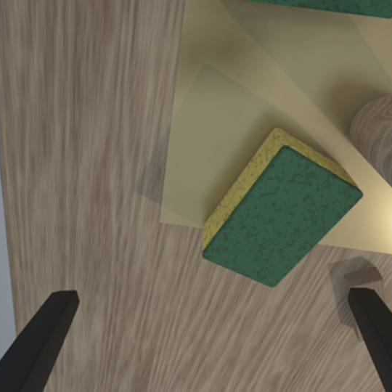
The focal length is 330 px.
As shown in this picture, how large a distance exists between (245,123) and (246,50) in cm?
4.6

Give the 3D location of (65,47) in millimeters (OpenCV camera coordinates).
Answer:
(-77, -89, 201)

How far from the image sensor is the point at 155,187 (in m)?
0.249

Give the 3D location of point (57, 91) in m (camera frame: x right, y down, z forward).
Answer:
(-0.088, -0.067, 0.215)

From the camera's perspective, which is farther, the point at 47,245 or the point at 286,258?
the point at 47,245

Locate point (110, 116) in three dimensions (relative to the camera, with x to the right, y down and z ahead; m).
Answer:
(-0.057, -0.053, 0.222)

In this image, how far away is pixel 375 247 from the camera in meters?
0.273

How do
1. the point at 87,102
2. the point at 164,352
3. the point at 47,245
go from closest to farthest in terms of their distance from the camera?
the point at 87,102, the point at 47,245, the point at 164,352

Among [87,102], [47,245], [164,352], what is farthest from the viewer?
[164,352]

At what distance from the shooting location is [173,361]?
37.0 centimetres

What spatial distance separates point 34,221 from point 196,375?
0.843 feet

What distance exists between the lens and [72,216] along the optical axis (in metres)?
0.267

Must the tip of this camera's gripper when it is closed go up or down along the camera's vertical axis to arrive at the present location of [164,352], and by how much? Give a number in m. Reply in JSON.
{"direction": "down", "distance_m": 0.141}

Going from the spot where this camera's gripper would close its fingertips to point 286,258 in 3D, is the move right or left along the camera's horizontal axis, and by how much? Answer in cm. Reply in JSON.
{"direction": "right", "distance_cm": 6.0}

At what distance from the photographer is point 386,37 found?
187mm

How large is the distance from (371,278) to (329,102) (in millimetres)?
165

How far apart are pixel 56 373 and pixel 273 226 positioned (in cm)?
32.6

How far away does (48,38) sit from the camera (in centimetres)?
19.9

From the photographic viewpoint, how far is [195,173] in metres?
0.242

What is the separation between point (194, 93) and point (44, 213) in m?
0.153

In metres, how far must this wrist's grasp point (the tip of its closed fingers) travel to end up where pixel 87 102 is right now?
0.166

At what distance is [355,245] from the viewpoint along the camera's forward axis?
27.2cm

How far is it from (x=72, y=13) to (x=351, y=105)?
17.9 cm

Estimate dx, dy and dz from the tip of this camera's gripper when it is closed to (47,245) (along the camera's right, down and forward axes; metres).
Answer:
(-0.130, 0.010, 0.182)

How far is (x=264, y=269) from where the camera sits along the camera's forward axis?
0.787ft
